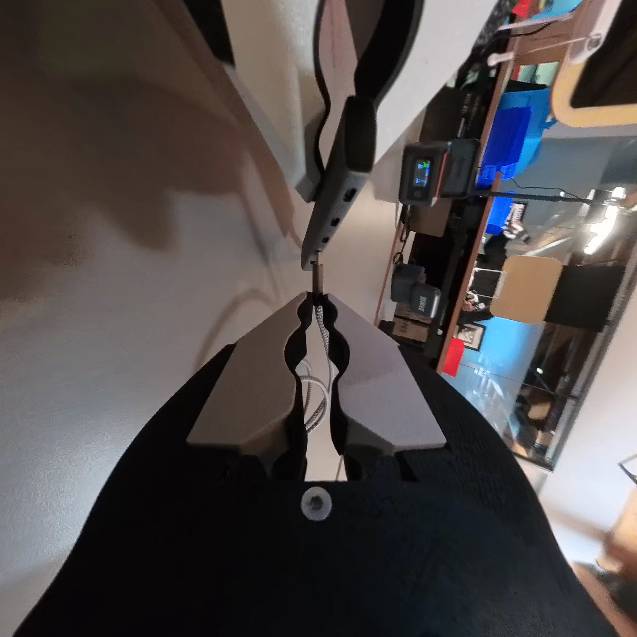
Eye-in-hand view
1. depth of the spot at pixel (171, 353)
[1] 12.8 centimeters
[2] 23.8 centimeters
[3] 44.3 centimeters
[1]
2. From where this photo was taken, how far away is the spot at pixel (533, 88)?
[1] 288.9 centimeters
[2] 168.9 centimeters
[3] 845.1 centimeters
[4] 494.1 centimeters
[2]
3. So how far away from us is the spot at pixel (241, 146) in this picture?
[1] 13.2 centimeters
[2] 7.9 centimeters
[1]
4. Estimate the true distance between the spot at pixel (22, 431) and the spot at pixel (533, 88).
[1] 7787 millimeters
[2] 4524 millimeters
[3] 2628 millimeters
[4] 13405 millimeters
[3]
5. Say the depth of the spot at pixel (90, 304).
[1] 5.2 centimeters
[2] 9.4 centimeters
[2]
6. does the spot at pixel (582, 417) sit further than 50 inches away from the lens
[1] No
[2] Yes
[2]
